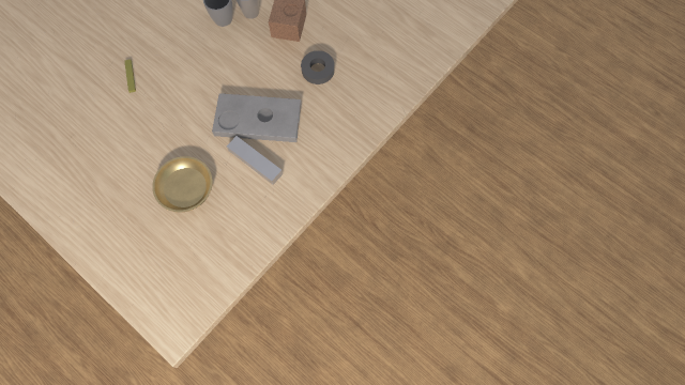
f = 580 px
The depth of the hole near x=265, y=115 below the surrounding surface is 1.4 cm.
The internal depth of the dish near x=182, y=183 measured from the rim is 1.9 cm.
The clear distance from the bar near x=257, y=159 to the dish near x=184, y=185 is 5.4 cm.
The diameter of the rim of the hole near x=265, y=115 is 3.1 cm.
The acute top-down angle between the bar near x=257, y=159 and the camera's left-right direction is 39°.
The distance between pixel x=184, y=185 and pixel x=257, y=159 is 14.6 cm.
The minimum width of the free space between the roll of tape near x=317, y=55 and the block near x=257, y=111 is 5.2 cm.
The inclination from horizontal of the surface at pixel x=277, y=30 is 90°.
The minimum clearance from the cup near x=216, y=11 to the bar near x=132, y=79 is 18.6 cm.
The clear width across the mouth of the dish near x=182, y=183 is 10.4 cm.
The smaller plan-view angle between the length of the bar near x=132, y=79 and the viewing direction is 13°.
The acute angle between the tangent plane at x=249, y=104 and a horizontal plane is 0°.
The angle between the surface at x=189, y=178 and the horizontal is 0°.
